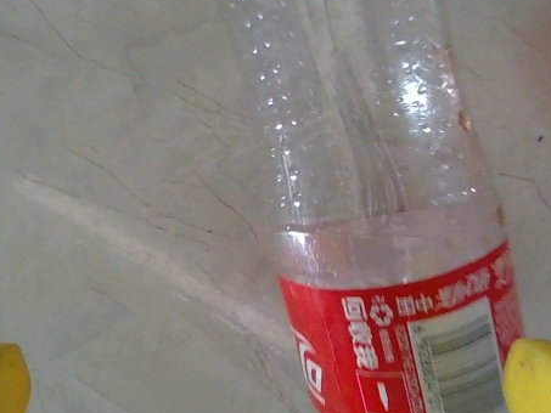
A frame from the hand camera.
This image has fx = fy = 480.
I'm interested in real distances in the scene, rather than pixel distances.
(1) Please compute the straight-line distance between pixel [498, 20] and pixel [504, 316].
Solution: 9.2 centimeters
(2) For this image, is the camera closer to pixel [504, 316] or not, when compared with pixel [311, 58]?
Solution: yes
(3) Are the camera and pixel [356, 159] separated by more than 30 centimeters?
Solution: no
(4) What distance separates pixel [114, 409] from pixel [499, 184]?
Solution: 16.4 centimeters
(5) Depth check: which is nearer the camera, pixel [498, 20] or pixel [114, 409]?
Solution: pixel [498, 20]
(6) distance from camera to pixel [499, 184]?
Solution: 15.7 centimeters
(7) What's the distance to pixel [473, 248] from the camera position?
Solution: 10.7 centimeters
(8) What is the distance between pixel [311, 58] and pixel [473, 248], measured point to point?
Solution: 8.1 centimeters
